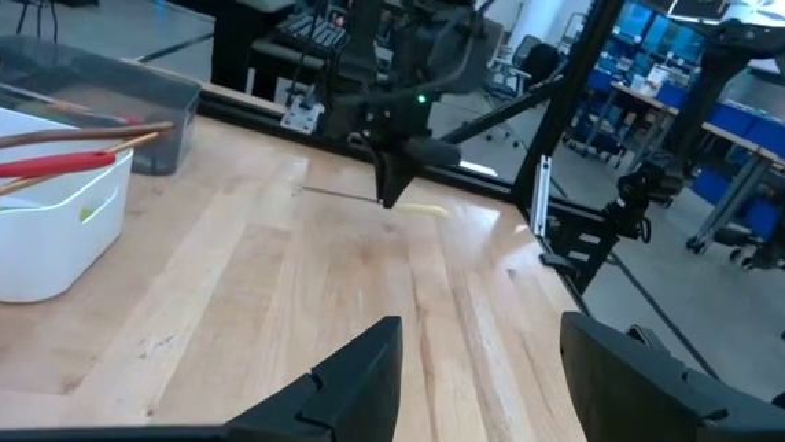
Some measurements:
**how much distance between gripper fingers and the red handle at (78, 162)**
about 36.9 cm

